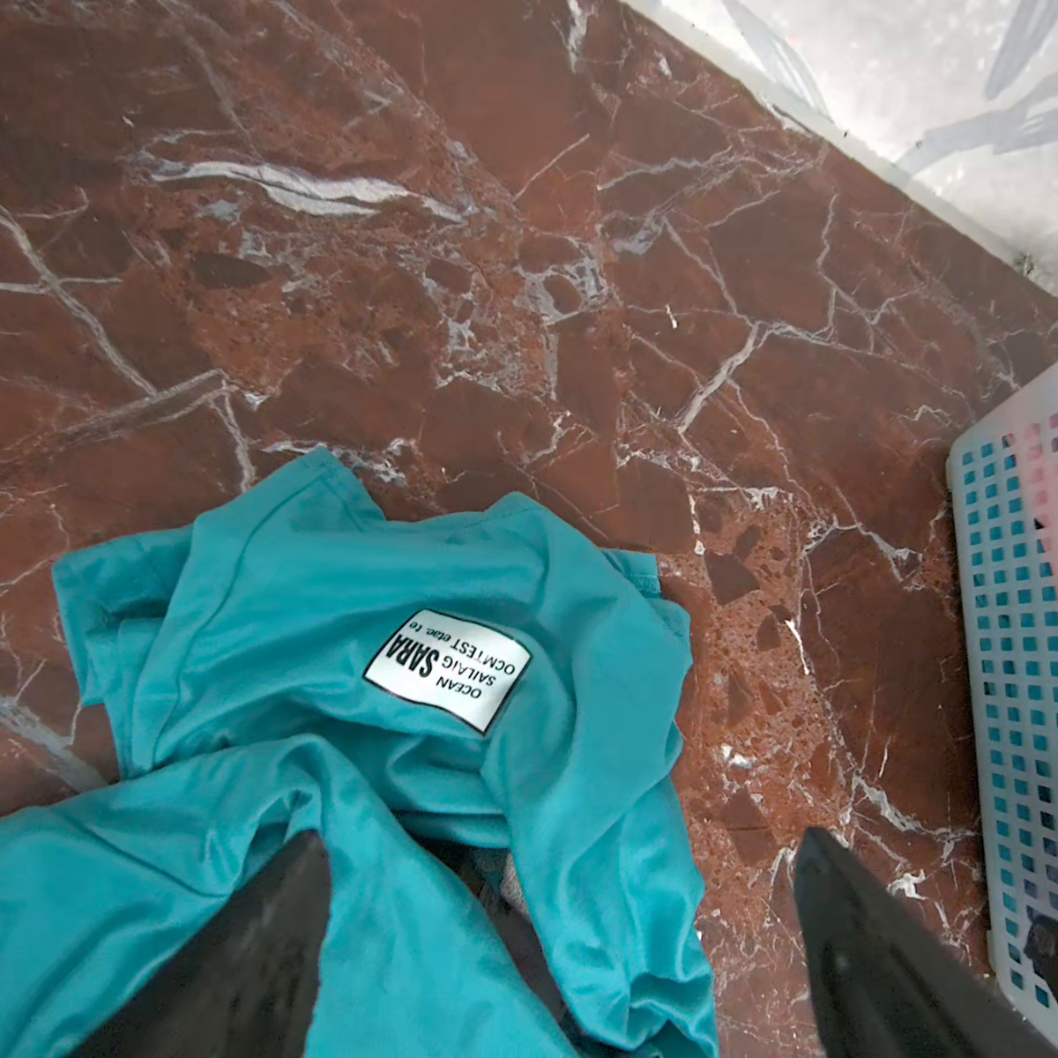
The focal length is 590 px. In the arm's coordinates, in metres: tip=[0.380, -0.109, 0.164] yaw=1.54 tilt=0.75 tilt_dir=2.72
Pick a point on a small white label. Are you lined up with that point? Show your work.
Small white label: pixel (443, 663)
Going straight down, the gripper lands at: (436, 758)
Error right in the image ~ -0.001 m
Error up in the image ~ 0.031 m
Image right, in the arm's axes = (cos(yaw), sin(yaw)) = (cos(1.54), sin(1.54)) = (0.031, 1.000)
Image up, in the arm's axes = (-sin(yaw), cos(yaw)) = (-1.000, 0.031)
Move = error right * image right + error up * image up = -0.001 * (0.031, 1.000) + 0.031 * (-1.000, 0.031) = (-0.031, 0.000) m
Target = tip + move = (0.380, -0.109) + (-0.031, 0.000) = (0.349, -0.109) m
Distance to move = sqrt((-0.031)**2 + 0.000**2) = 0.031 m
Lined up (within 0.02 m)? 0.031 >= 0.02, so no
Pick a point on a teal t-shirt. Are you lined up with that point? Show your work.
Teal t-shirt: pixel (361, 677)
Going straight down, the gripper lands at: (436, 758)
Error right in the image ~ -0.028 m
Error up in the image ~ 0.027 m
Image right, in the arm's axes = (cos(yaw), sin(yaw)) = (cos(1.54), sin(1.54)) = (0.031, 1.000)
Image up, in the arm's axes = (-sin(yaw), cos(yaw)) = (-1.000, 0.031)
Move = error right * image right + error up * image up = -0.028 * (0.031, 1.000) + 0.027 * (-1.000, 0.031) = (-0.028, -0.027) m
Target = tip + move = (0.380, -0.109) + (-0.028, -0.027) = (0.352, -0.136) m
Distance to move = sqrt((-0.028)**2 + (-0.027)**2) = 0.039 m
Lined up (within 0.02 m)? 0.039 >= 0.02, so no
